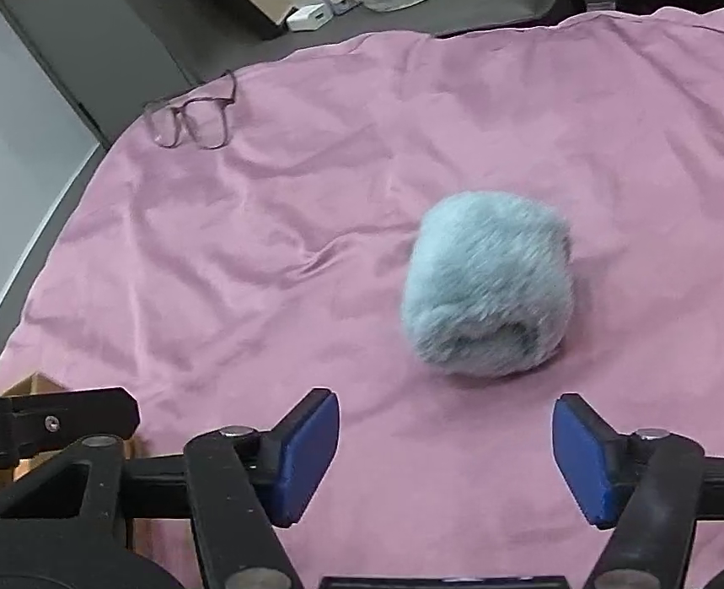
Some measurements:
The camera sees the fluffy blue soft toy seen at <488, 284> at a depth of 26 centimeters.
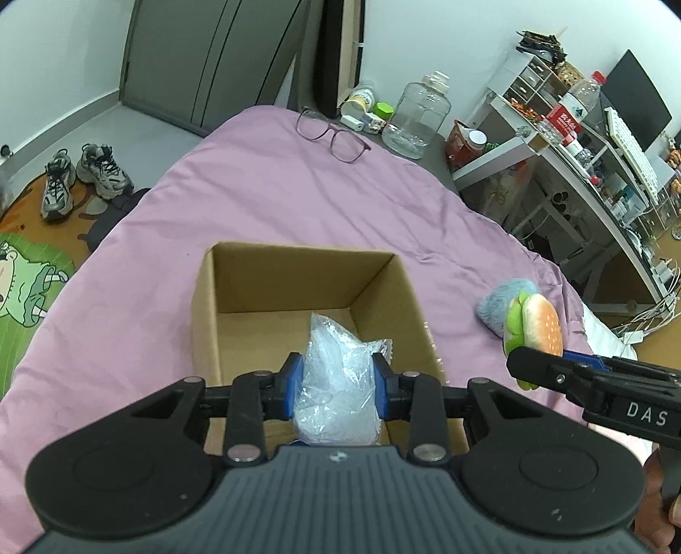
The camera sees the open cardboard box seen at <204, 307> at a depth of 19 centimeters.
